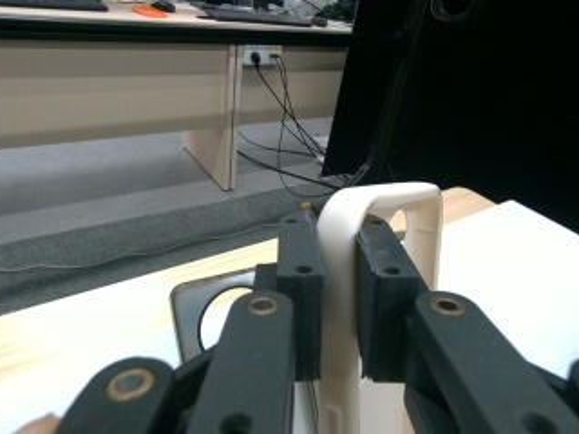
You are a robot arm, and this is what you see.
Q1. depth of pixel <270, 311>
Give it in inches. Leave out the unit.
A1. 2.8

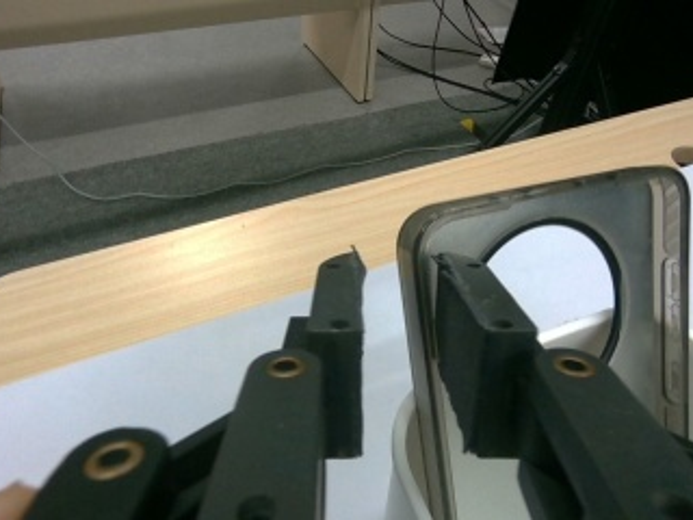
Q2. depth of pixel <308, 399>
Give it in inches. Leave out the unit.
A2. 2.5

